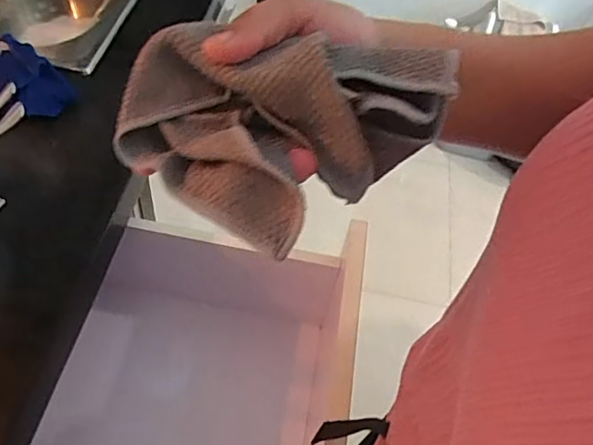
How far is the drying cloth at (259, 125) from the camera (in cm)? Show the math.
Endpoints: (114, 131), (440, 131)
Actual span ≈ 15.7 cm
Apparent span = 440 - 114 = 326 px
Focal length ≈ 530 px
Depth = focal length × actual span / apparent span = 530 × 15.7 / 326 = 25.5 cm
